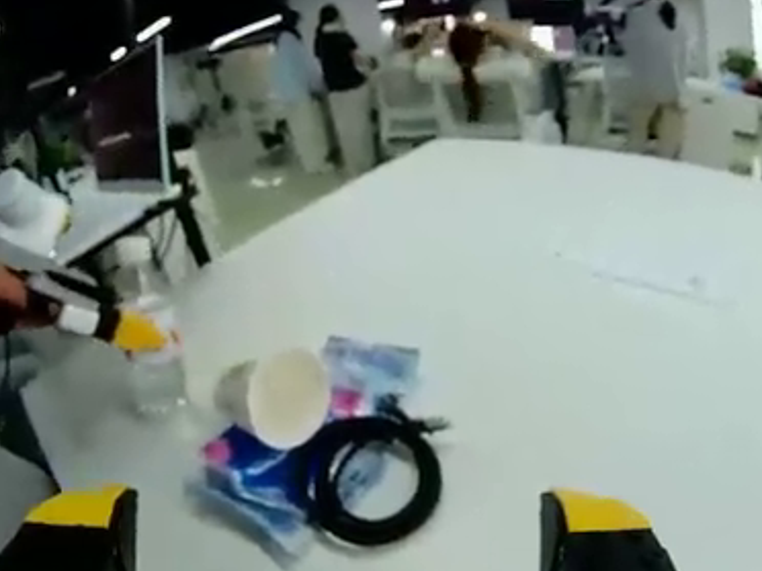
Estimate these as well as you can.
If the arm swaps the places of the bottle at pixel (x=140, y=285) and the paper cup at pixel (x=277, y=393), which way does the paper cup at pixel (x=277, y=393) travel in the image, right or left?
left
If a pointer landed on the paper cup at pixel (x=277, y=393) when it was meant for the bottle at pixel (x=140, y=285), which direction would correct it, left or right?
left
